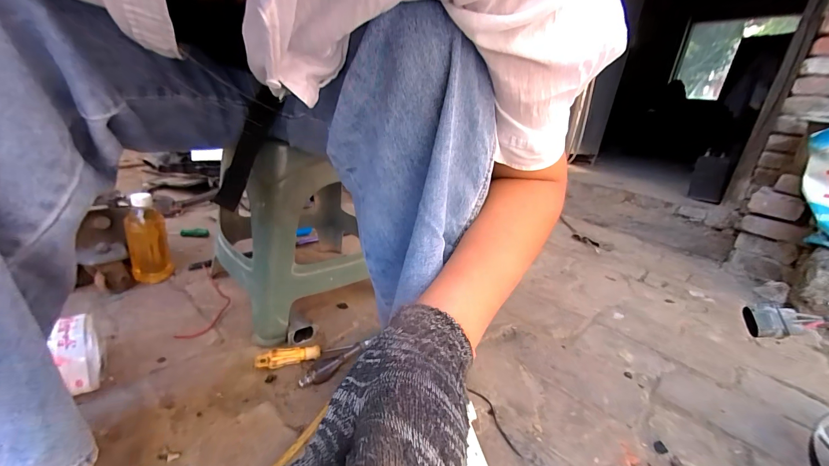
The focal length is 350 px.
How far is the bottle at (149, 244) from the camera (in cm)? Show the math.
Edges: (138, 192), (155, 283)
Real span parallel to the image plane ≈ 18.7 cm
Span in the image = √((155 − 138)² + (283 − 192)²) = 93 px
Depth = focal length × real span ÷ span in the image = 350 × 18.7 ÷ 93 = 70.4 cm
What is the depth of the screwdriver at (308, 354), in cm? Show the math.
Edges: (253, 364), (352, 345)
Real span parallel to the image plane ≈ 16.1 cm
Span in the image = √((352 − 253)² + (364 − 345)²) = 101 px
Depth = focal length × real span ÷ span in the image = 350 × 16.1 ÷ 101 = 55.8 cm
